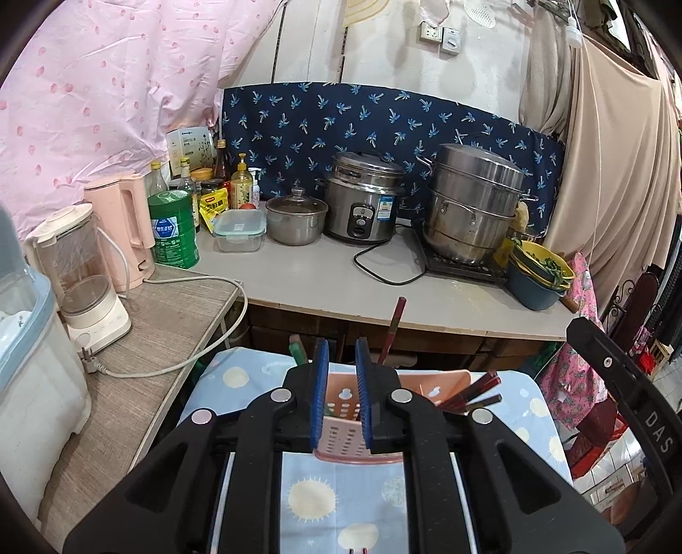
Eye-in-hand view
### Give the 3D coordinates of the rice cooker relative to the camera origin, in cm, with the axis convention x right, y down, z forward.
(6.0, -20.4, 73.1)

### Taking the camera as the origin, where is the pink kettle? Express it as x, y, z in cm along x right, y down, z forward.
(-43.7, -10.0, 38.4)

